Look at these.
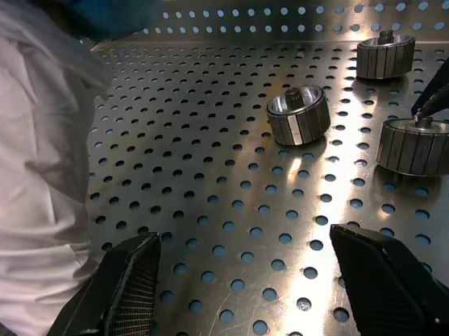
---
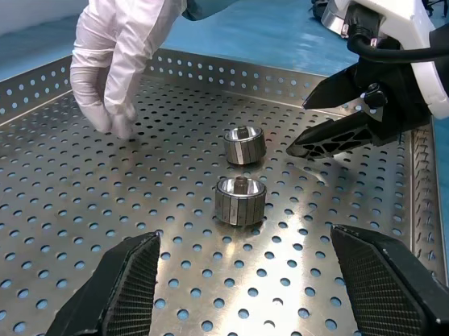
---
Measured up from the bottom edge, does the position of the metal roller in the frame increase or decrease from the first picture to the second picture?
Decrease
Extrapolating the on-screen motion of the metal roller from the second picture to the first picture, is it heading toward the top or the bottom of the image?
The top
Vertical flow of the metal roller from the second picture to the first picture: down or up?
Up
